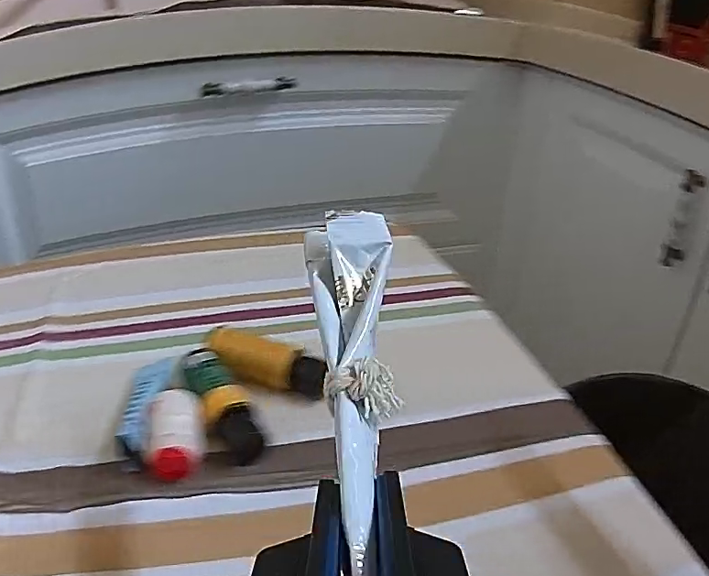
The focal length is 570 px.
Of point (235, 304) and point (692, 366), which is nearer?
point (235, 304)

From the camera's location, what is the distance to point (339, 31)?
67.3 cm

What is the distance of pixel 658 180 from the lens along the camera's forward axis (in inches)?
23.62

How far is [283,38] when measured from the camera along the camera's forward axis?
65.5 centimetres

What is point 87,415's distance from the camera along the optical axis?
0.266m

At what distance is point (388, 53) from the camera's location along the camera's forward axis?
722mm

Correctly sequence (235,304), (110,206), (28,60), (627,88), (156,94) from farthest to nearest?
(110,206)
(156,94)
(627,88)
(28,60)
(235,304)

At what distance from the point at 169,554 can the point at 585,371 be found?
71.0 centimetres

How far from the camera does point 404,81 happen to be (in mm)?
753

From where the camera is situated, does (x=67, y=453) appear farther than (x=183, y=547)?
Yes

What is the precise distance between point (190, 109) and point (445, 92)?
1.181 feet

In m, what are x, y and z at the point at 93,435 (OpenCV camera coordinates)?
(-0.131, 0.071, 0.254)

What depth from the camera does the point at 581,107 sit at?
702 millimetres

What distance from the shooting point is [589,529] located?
0.702ft

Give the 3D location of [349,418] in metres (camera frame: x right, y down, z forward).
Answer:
(-0.001, 0.027, 0.114)

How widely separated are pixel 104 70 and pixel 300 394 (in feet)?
1.698

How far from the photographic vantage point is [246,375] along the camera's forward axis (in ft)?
0.952

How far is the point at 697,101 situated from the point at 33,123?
763 millimetres

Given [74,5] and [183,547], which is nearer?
[183,547]

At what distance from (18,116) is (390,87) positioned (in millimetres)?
493

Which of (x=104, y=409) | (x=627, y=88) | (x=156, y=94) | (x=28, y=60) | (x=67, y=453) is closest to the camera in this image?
(x=67, y=453)

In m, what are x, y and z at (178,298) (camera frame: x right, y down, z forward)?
(-0.120, 0.006, 0.371)

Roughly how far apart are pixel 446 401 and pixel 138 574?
0.575ft
